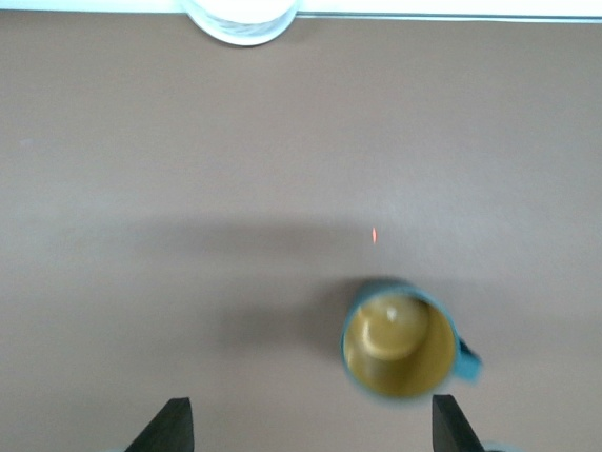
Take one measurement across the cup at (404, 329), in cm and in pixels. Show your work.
True span ≈ 10.3 cm
Endpoints: (392, 280), (420, 394)
Apparent span = √((420 - 392)² + (394 - 280)²) = 117 px
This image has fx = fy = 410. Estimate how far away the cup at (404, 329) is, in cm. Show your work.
Distance from the camera = focal length × true span / apparent span = 410 × 10.3 / 117 = 36.1 cm
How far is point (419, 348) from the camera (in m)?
0.362
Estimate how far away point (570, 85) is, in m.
0.361
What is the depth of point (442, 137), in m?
0.368
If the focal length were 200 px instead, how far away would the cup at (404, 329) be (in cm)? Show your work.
Distance from the camera = focal length × true span / apparent span = 200 × 10.3 / 117 = 17.6 cm
